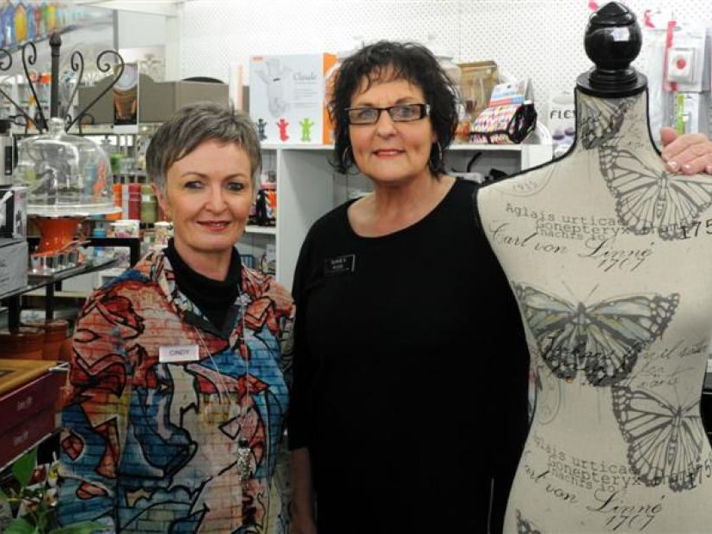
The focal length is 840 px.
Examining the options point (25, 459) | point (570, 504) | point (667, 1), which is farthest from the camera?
point (667, 1)

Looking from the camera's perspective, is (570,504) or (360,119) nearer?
(570,504)

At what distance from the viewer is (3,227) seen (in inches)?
80.2

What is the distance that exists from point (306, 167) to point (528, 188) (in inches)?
120

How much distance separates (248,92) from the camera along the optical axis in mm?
4645

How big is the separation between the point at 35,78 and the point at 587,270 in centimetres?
441

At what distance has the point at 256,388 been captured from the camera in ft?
5.36

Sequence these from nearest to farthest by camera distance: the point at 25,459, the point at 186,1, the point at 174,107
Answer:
the point at 25,459, the point at 174,107, the point at 186,1

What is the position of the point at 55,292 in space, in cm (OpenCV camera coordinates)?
(-124, 11, 346)

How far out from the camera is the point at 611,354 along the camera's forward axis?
4.61 ft

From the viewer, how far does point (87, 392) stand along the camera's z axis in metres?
1.53

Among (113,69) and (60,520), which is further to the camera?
(113,69)

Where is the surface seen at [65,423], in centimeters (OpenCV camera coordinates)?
(-53, 29, 154)

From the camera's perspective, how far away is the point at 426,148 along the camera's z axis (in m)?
1.92

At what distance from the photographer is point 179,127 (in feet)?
5.30

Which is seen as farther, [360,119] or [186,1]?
[186,1]

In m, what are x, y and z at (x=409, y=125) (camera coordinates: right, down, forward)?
(0.12, -0.32, 1.89)

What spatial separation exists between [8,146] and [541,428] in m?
1.55

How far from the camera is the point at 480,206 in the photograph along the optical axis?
160 cm

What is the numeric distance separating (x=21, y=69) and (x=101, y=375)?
4920mm

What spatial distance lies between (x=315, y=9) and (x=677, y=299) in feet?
13.6

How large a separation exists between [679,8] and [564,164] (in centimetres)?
275

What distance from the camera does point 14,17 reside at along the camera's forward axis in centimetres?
597
